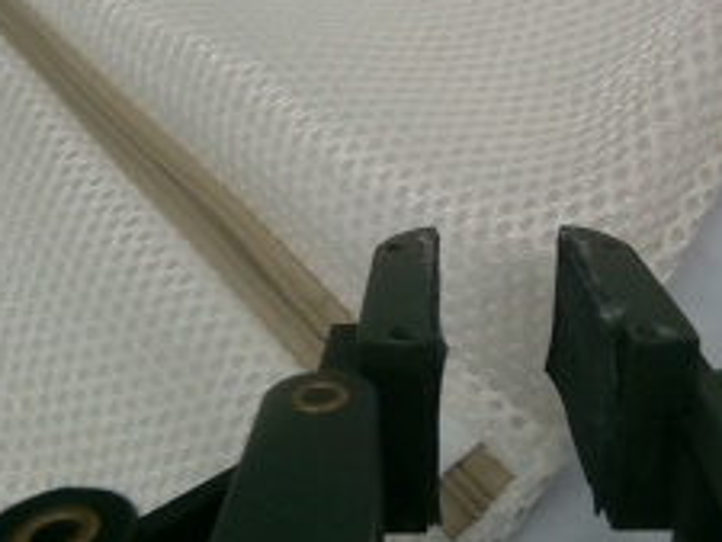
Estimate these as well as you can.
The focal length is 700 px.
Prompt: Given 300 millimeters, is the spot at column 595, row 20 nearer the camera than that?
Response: yes

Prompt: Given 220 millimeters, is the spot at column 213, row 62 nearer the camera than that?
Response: yes

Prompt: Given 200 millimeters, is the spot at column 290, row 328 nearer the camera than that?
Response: yes

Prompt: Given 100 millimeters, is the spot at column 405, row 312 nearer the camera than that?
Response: yes

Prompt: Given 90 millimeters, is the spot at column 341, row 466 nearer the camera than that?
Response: yes

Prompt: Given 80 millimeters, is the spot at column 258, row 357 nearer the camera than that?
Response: no

